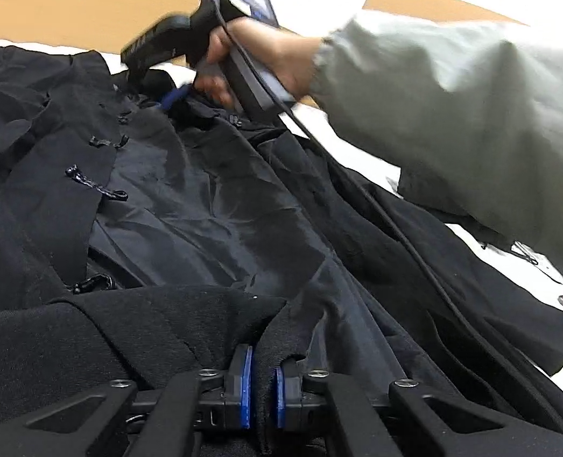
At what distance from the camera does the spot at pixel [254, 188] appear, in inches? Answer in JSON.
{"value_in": 13.4}

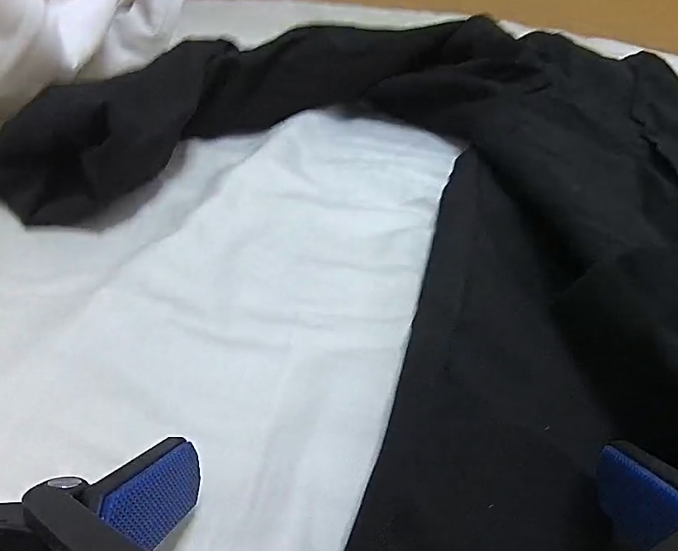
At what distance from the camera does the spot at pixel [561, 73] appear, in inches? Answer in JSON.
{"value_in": 17.2}

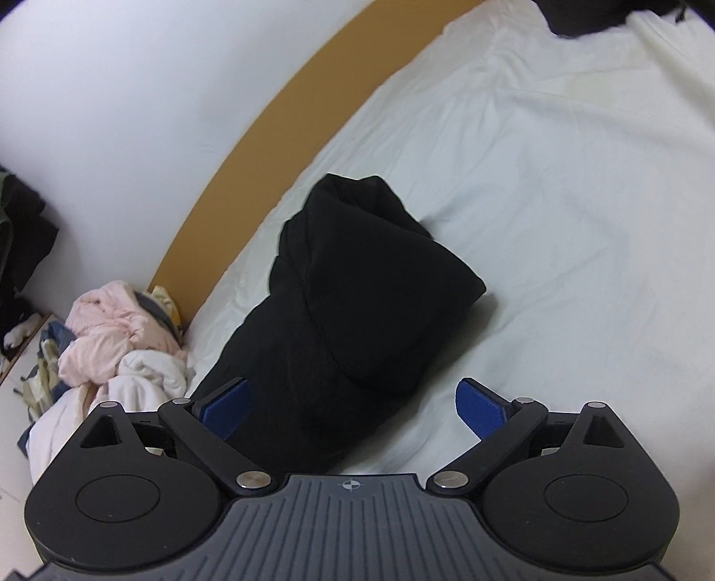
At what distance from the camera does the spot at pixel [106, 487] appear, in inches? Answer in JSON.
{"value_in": 1.7}

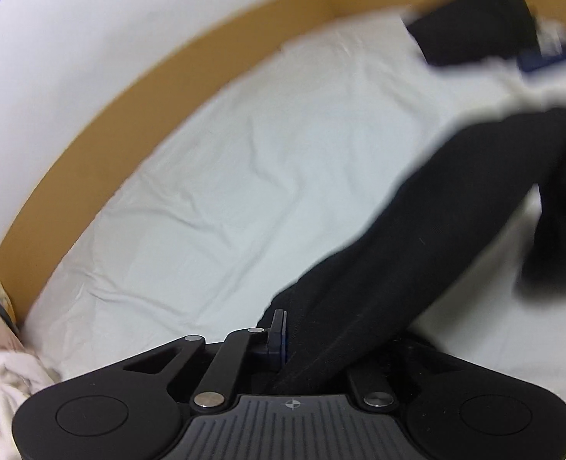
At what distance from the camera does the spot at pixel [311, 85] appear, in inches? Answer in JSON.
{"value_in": 22.4}

